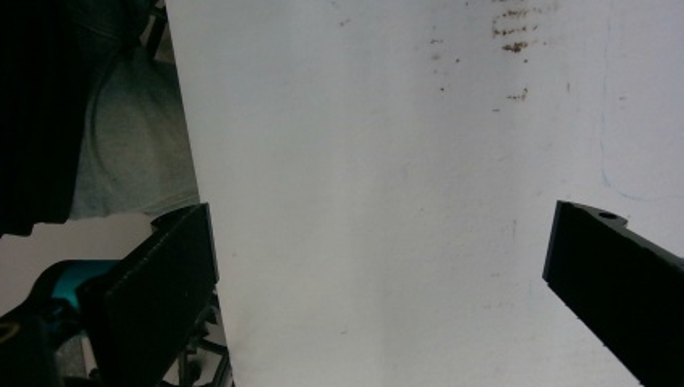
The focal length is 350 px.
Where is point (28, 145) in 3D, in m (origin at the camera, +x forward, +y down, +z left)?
(0.320, -0.045, 0.288)

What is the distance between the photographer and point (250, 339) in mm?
294

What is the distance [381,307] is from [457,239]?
0.082 meters

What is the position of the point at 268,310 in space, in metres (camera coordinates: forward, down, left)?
(0.288, 0.096, 0.059)

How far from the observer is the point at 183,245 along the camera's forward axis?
0.083 metres

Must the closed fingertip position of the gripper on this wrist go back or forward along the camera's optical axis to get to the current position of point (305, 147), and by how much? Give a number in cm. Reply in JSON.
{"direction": "forward", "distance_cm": 14.7}

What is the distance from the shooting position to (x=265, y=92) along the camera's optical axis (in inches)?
9.91

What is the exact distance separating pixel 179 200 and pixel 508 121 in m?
0.344

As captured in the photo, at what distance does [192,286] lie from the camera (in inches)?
3.39

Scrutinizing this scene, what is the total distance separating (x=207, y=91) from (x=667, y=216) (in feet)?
1.163

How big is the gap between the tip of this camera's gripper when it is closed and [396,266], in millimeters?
175

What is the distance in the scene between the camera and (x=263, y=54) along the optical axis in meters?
0.246

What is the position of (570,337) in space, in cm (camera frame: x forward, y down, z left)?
(28.6, 11.8, -18.9)

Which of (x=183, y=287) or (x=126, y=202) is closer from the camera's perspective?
(x=183, y=287)

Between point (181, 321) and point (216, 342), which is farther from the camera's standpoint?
point (216, 342)

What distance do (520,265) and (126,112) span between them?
1.288ft

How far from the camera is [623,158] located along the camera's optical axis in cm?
25.3

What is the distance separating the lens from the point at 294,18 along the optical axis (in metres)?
0.241

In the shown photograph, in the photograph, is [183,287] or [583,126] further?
[583,126]

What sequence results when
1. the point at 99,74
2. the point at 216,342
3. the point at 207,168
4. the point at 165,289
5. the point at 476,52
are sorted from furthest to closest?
the point at 216,342
the point at 99,74
the point at 207,168
the point at 476,52
the point at 165,289

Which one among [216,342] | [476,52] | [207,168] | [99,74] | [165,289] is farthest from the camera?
[216,342]

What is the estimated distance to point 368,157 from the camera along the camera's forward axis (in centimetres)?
25.9

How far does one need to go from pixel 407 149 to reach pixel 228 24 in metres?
0.154

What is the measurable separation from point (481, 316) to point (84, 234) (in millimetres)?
1040

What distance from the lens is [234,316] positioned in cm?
29.0

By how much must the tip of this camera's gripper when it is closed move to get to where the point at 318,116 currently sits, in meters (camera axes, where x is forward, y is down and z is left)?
(0.142, -0.064, 0.025)

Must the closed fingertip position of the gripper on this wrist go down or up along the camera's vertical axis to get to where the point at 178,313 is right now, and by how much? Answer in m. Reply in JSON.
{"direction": "down", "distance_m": 0.019}
